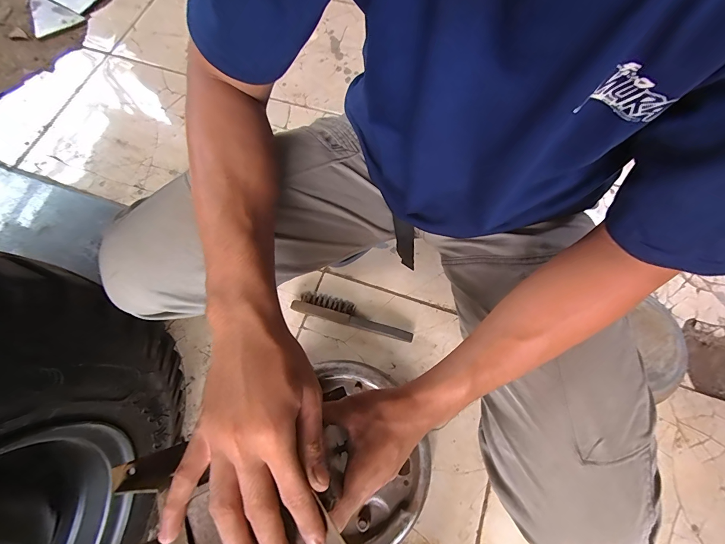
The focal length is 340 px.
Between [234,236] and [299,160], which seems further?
[299,160]

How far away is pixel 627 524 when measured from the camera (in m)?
0.288

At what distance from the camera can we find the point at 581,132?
0.247m

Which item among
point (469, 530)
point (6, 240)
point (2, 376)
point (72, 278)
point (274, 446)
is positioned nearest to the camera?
point (274, 446)

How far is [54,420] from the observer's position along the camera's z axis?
298 mm

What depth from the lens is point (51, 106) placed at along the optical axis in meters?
0.893

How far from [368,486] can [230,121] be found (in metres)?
0.323

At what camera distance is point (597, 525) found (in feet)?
0.948

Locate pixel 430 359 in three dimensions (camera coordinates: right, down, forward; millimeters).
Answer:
(129, 165, 640)

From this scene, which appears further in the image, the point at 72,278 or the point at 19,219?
the point at 19,219

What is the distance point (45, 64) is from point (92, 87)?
0.460 ft

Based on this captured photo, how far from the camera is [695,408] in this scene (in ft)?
1.988

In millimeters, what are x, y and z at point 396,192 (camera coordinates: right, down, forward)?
(39, -89, 378)

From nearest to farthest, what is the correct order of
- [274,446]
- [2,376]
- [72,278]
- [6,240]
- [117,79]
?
[274,446]
[2,376]
[72,278]
[6,240]
[117,79]

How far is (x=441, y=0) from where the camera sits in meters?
0.203

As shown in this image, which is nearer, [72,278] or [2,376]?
[2,376]

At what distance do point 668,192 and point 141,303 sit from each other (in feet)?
1.405

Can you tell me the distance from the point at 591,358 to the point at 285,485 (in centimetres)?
28.6

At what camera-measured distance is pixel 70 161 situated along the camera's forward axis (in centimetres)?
80.7

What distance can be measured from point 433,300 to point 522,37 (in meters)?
0.519

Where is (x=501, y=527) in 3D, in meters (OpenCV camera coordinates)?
(0.226, 0.414, 0.547)

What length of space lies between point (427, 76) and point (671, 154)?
17.3 centimetres

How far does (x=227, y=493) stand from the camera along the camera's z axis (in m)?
0.209
